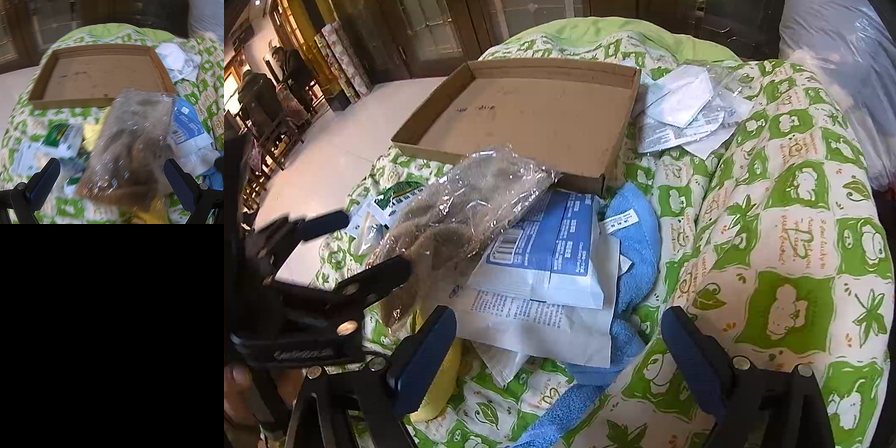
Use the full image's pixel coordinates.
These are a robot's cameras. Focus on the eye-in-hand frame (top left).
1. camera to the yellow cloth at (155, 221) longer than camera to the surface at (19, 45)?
no
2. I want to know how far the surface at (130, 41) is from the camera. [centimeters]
I'd say 40 cm.
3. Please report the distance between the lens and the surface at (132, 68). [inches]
Approximately 13 in.
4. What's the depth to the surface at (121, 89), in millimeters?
Looks like 279 mm.
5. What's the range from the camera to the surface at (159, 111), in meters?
It's 0.18 m away.
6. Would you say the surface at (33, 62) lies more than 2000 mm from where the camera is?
no
